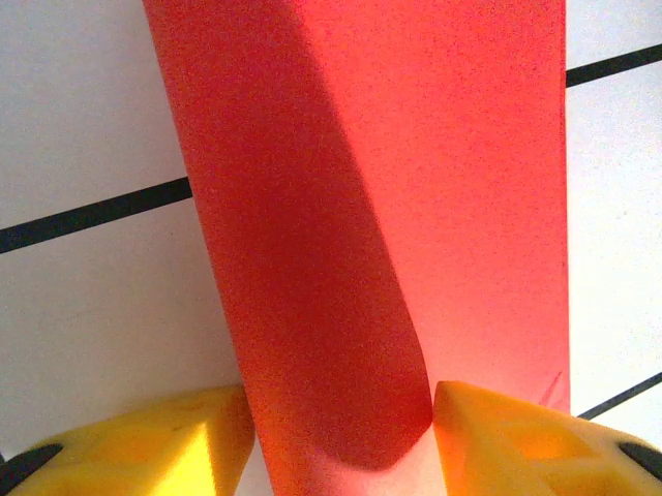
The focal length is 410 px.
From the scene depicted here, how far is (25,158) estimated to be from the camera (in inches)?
2.67

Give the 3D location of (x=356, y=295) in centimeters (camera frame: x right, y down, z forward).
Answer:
(0.6, 1.0, 8.8)

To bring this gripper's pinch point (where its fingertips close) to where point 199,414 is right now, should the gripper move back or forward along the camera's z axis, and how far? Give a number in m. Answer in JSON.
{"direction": "back", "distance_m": 0.020}

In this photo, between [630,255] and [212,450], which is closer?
[212,450]

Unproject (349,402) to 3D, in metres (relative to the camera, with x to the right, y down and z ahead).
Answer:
(0.005, 0.035, 0.093)

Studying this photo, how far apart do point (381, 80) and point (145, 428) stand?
7.8 cm

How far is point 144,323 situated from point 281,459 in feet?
0.143

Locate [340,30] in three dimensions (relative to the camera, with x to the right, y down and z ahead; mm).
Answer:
(2, -41, 76)

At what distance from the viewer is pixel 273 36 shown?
72 mm

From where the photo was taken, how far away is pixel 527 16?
0.088m

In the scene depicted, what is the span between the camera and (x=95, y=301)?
7.6 cm

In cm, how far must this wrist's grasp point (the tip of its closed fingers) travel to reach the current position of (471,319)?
3.8

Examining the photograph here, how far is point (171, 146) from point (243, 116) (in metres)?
0.014

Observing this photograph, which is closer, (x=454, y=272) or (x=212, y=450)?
(x=212, y=450)

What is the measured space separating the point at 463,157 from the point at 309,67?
0.039 metres

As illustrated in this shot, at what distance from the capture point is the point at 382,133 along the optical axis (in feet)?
0.271

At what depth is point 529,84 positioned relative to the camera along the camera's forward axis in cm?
9.2

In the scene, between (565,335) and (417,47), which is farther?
(565,335)

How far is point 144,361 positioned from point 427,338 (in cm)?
6.2

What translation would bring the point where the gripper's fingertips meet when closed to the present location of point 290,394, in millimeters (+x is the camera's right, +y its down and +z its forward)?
(-10, -3, -6)

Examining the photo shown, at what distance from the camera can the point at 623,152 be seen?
0.106 m

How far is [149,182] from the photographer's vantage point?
0.244 feet

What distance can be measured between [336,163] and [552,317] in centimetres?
7.6

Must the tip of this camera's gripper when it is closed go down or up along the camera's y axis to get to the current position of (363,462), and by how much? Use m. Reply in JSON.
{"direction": "down", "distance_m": 0.017}

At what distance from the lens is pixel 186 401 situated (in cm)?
8.1
